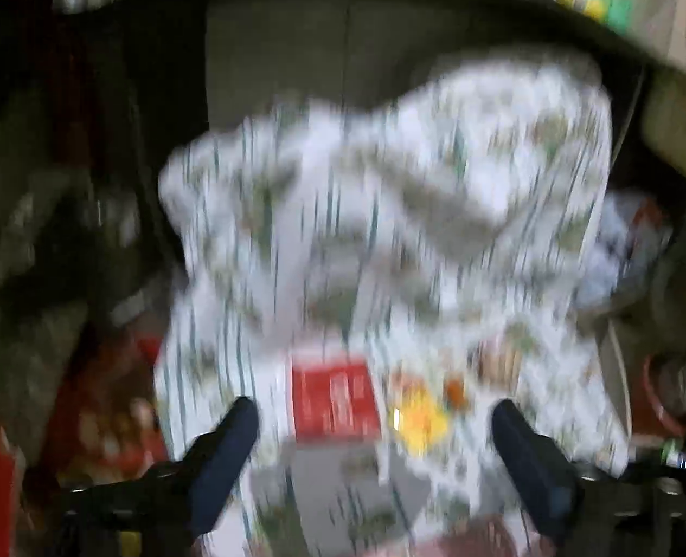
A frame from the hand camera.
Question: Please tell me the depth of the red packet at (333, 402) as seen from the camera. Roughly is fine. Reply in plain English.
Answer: Approximately 36 centimeters.

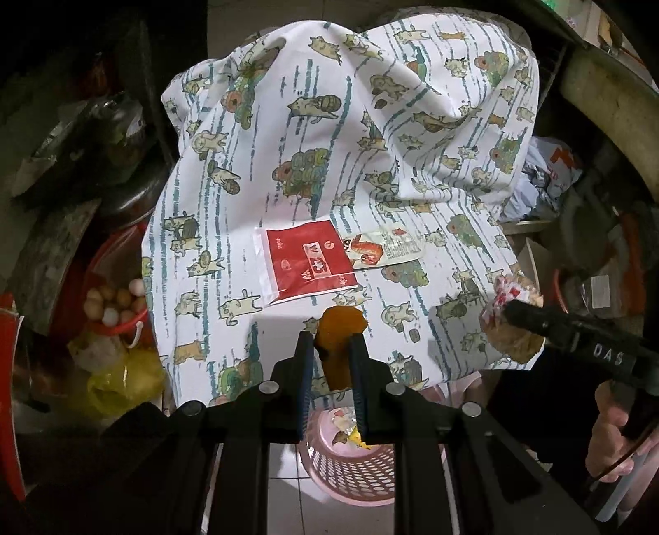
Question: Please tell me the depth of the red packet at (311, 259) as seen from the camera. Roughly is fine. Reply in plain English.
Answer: Approximately 31 centimeters.

